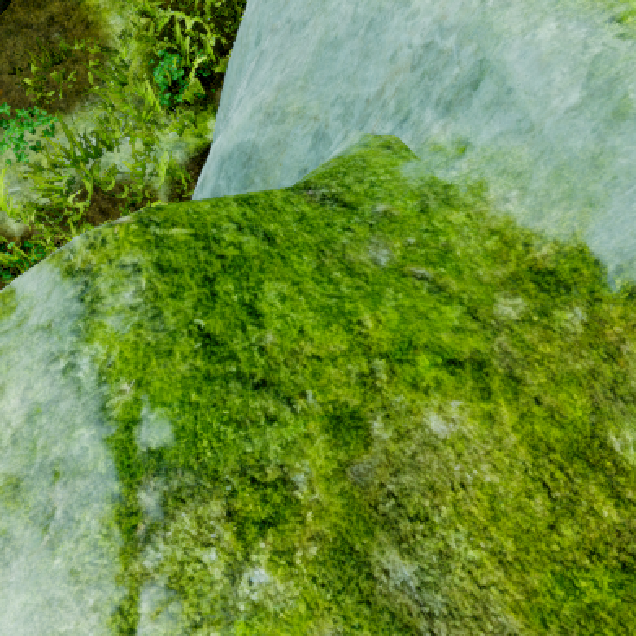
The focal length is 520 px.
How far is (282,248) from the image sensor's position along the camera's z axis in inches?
69.2

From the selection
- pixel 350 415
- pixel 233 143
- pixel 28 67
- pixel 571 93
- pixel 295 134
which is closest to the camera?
pixel 350 415

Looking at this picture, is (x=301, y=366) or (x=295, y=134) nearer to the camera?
(x=301, y=366)

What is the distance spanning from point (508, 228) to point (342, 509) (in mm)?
1065

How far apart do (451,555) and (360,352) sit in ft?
1.84

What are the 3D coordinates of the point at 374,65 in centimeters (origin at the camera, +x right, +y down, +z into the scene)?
(24, -111, 218)

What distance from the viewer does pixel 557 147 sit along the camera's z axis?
5.64ft

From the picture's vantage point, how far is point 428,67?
1.97m

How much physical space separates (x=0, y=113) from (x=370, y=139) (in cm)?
371

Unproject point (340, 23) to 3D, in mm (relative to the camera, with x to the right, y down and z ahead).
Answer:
(104, -1395, 2336)

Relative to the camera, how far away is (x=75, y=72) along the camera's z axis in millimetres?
4359

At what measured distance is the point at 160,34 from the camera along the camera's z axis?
443cm

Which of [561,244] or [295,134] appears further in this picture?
[295,134]

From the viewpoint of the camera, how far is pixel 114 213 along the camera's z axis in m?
4.28

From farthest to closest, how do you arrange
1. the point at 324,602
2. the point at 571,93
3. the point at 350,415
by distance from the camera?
1. the point at 571,93
2. the point at 350,415
3. the point at 324,602

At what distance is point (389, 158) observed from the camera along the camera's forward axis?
2012 millimetres

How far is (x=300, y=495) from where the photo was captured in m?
1.41

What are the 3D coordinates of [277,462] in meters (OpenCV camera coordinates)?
(-0.11, 0.38, 1.45)

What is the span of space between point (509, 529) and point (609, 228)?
1006 mm

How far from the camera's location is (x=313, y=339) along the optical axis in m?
1.59

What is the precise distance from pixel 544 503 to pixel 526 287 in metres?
0.65

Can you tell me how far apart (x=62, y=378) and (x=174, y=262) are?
0.52 metres

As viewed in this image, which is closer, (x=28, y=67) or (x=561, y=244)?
(x=561, y=244)
